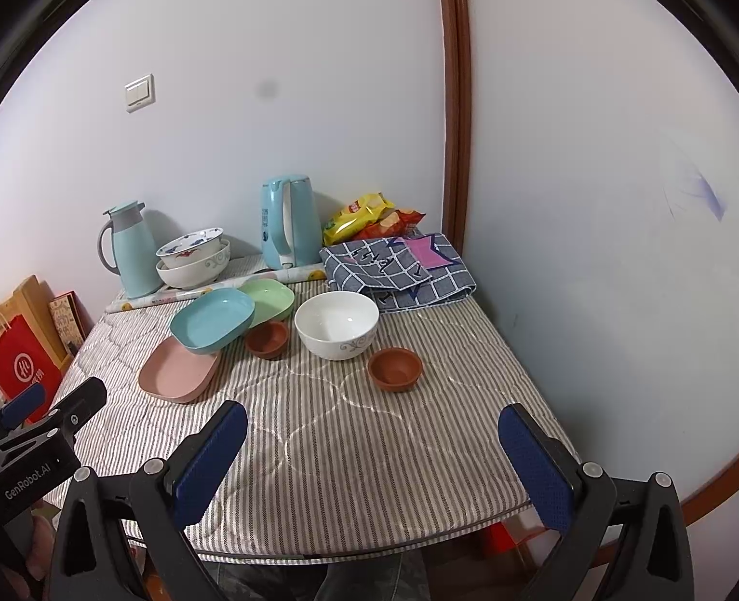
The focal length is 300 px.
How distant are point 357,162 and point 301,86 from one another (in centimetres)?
25.0

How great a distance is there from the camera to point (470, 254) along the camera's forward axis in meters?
0.775

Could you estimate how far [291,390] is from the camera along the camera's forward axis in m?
0.380

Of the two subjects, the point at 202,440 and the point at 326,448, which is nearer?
the point at 202,440

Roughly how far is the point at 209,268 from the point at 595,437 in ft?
2.686

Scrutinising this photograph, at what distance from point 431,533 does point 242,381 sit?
32.1 centimetres

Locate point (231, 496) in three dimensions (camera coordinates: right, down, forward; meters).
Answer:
(-0.154, 0.213, 0.249)

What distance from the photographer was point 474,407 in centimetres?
34.8

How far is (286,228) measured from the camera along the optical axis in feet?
1.907

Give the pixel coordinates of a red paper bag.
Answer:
(20, 372)

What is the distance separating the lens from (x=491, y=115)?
0.533 m

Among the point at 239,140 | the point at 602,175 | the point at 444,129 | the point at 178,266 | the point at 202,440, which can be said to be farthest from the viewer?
the point at 444,129

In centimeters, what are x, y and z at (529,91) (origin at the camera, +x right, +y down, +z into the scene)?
(29.4, -39.7, 39.4)

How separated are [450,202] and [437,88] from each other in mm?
325

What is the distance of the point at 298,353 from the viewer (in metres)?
0.441

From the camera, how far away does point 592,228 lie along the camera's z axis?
0.349m

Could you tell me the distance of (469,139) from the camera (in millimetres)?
647

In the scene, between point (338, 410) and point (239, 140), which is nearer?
point (338, 410)
